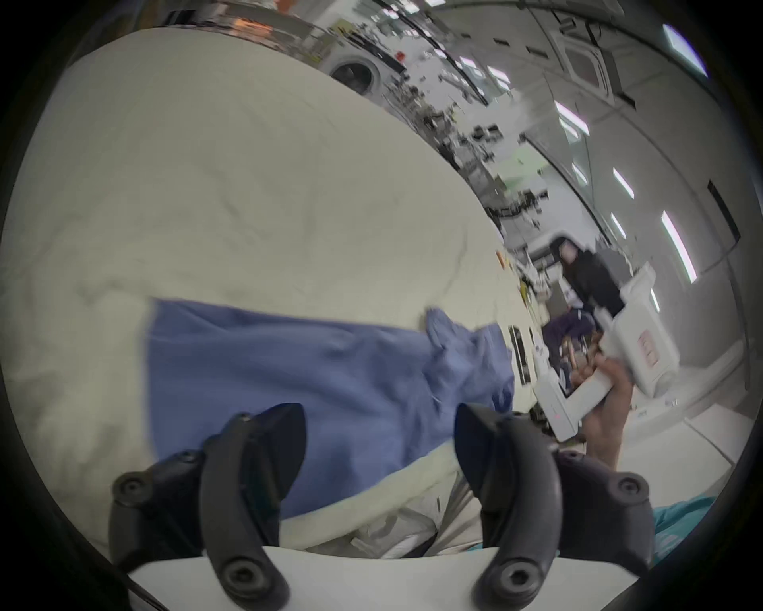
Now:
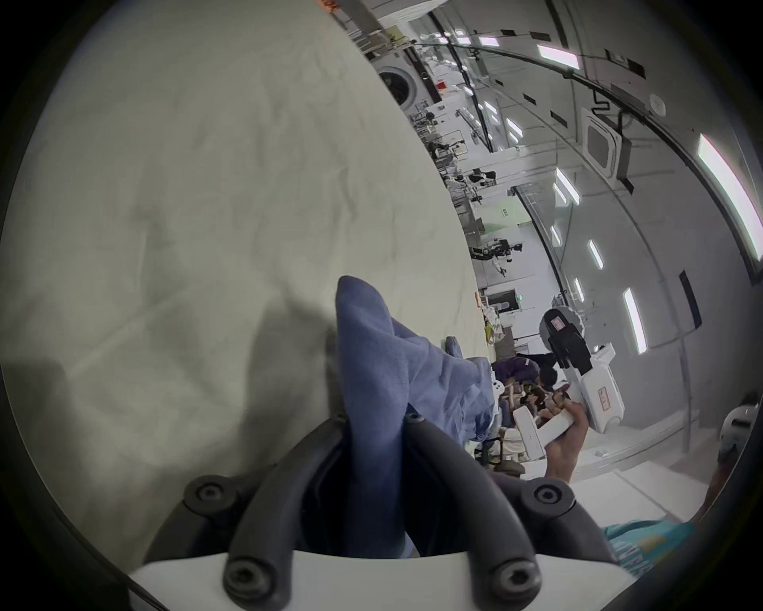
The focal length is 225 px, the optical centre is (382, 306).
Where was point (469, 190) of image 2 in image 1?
[478, 151]
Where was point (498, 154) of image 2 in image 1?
[493, 105]
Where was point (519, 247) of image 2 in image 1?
[544, 195]
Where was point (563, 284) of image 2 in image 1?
[601, 223]
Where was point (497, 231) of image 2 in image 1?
[518, 184]
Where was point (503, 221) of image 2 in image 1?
[522, 172]
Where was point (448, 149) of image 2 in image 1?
[444, 116]
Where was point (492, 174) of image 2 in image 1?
[495, 128]
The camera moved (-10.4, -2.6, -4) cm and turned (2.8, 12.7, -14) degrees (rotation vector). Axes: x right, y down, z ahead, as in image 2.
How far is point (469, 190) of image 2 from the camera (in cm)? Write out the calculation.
Match in image 1: (478, 151)
Lens distortion: too large to triangulate
Estimated depth ≈ 453.0 cm
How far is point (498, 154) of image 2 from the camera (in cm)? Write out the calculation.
Match in image 1: (493, 105)
Lens distortion: too large to triangulate
Estimated depth ≈ 542.3 cm
